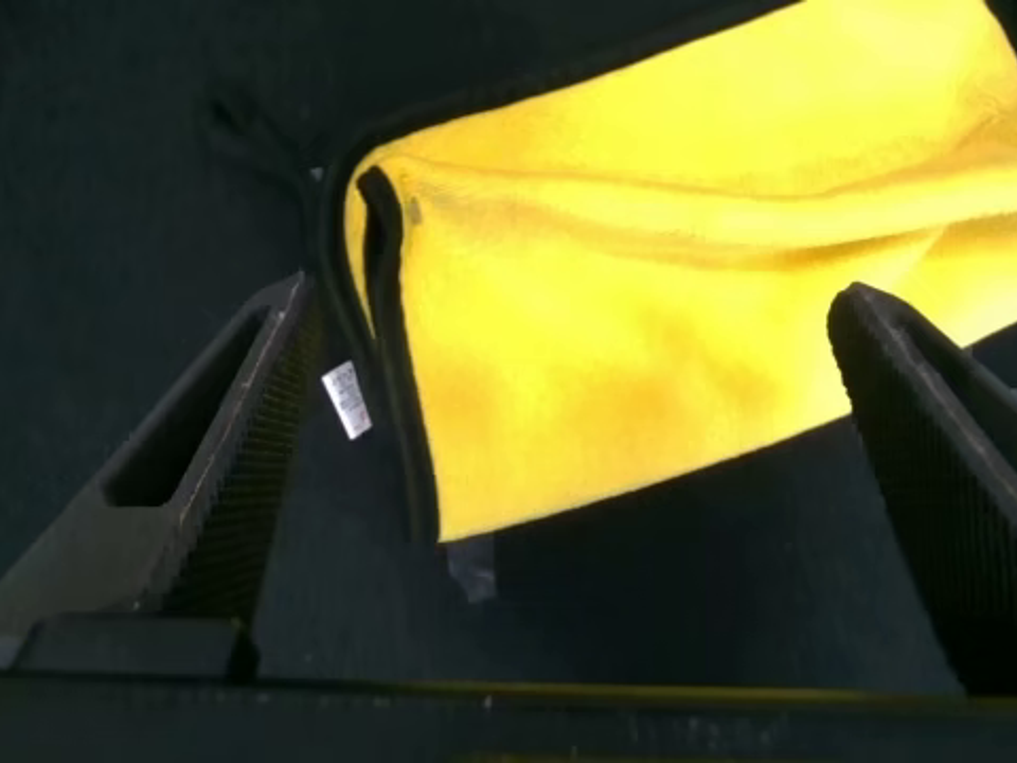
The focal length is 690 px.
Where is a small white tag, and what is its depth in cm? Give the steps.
Pixel: (340, 380)
Opposite edges: (334, 367), (364, 431)
Size in pixels = √((364 - 334)² + (431 - 367)²) = 71 px
Actual size ≈ 2.4 cm
Distance = focal length × actual size / size in pixels = 690 × 2.4 / 71 = 23.3 cm
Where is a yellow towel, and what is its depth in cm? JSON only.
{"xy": [621, 229], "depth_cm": 22.1}
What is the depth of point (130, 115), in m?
0.228
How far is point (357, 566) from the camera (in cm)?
23.5
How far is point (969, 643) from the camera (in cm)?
8.7
